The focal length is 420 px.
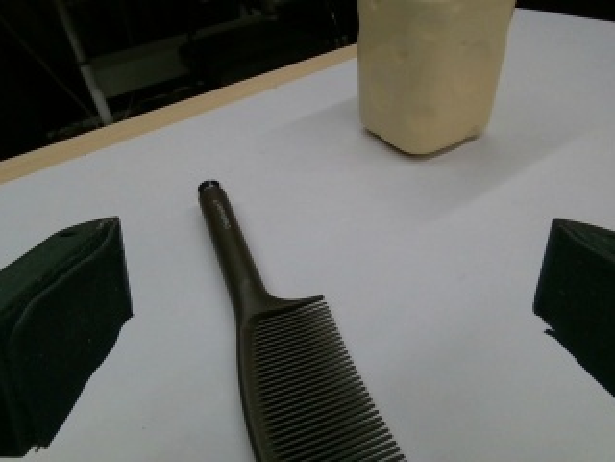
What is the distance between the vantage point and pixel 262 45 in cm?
124.3

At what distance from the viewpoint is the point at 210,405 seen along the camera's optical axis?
17.7 centimetres

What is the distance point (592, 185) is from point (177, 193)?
28.2 centimetres

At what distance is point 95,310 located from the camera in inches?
3.11

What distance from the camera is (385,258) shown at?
23.6 cm

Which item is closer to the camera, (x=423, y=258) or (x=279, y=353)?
(x=279, y=353)

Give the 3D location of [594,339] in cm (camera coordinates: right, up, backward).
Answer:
(5.3, -2.0, -7.6)

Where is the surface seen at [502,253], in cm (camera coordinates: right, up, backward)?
(10.8, -1.2, -23.2)

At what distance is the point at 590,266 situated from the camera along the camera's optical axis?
0.251 ft

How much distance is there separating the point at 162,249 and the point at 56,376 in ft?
0.641

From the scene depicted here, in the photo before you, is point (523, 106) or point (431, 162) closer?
point (431, 162)

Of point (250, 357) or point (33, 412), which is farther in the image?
point (250, 357)

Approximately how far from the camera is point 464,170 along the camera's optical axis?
29.6cm

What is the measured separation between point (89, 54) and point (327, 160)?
1.464m

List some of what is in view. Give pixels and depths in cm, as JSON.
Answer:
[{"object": "cream cup", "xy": [429, 74], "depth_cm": 26.6}, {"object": "comb", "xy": [281, 326], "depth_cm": 20.0}]

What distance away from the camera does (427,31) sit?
0.250m

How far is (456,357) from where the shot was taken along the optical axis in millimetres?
185

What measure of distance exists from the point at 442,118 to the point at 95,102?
1523 millimetres
